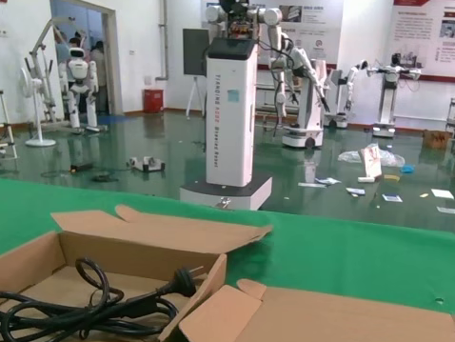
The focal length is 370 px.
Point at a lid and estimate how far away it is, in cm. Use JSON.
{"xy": [191, 234], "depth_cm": 60.0}
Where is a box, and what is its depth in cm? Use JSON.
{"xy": [139, 248], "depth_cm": 50.7}
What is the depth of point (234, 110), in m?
2.462
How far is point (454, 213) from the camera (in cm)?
326.8
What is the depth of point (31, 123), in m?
5.227
